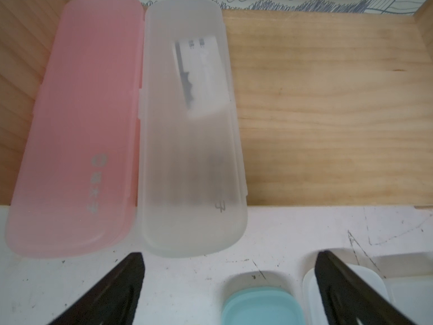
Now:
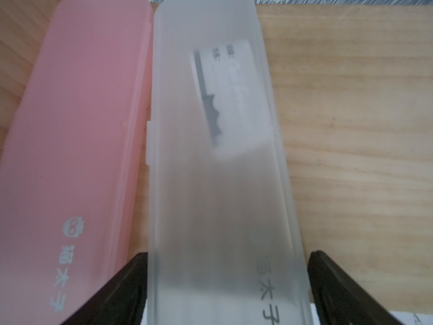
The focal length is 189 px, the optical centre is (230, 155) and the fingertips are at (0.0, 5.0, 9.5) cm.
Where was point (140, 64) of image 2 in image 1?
[138, 51]
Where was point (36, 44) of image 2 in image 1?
[52, 36]
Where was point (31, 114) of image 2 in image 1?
[54, 87]
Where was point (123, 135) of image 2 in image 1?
[130, 99]
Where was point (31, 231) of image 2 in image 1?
[66, 165]
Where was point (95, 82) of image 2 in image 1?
[103, 64]
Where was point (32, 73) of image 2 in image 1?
[50, 58]
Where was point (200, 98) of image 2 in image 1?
[179, 74]
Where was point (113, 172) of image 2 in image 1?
[125, 124]
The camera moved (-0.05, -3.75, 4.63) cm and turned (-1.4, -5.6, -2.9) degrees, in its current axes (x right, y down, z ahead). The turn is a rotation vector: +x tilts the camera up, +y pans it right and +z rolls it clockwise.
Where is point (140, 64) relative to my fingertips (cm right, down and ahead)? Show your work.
In image 1: (138, 51)
Lens distortion: small
Corrected for the turn = (138, 51) rotated by (1.4, 5.6, 2.9) degrees = (164, 45)
Parallax in x = 164 - 140 = 24 px
Pixels from centre = 164 - 230 = -66 px
Depth = (focal length * move right - pixels from centre * move ahead) / parallax = (189 * (-0.05) - (-66) * 4.63) / 24 = (-9.45 - (-305.58)) / 24 = 296.13 / 24 = 12.3 cm
Right of the camera: about -5.9 cm
Down from the camera: about -5.6 cm
Offset = (right, down, depth) - fingertips = (-5.9, -5.6, 12.3) - (0.0, 5.0, 9.5) = (-5.9, -10.6, 2.8) cm
If I closed now, would that point be between the fingertips? no
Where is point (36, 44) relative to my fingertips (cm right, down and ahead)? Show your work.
In image 1: (52, 36)
Lens distortion: small
Corrected for the turn = (52, 36) rotated by (1.4, 5.6, 2.9) degrees = (87, 31)
Parallax in x = 87 - 36 = 51 px
Pixels from centre = 87 - 230 = -143 px
Depth = (focal length * move right - pixels from centre * move ahead) / parallax = (189 * (-0.05) - (-143) * 4.63) / 51 = (-9.45 - (-662.09)) / 51 = 652.64 / 51 = 12.8 cm
Right of the camera: about -13.2 cm
Down from the camera: about -7.1 cm
Offset = (right, down, depth) - fingertips = (-13.2, -7.1, 12.8) - (0.0, 5.0, 9.5) = (-13.2, -12.1, 3.3) cm
If I closed now, would that point be between the fingertips? no
